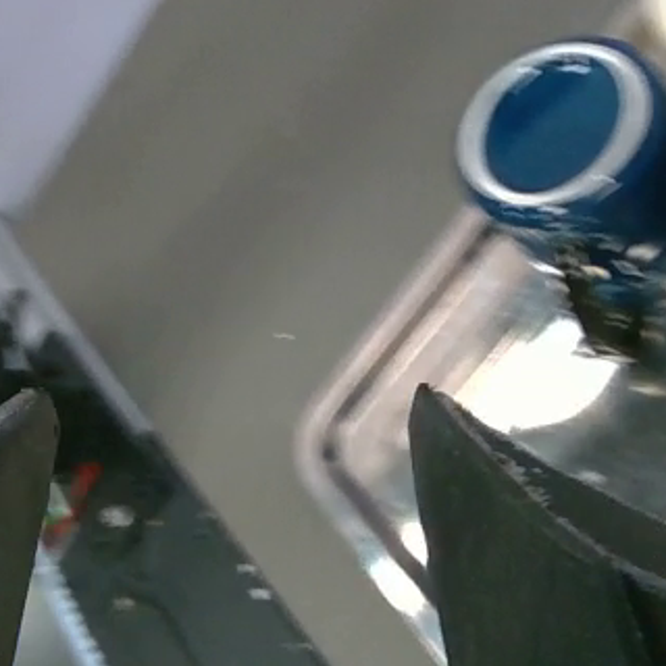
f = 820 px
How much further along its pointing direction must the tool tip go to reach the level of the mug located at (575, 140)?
Still 0.16 metres.
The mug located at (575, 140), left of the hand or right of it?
Right, judging by the image.
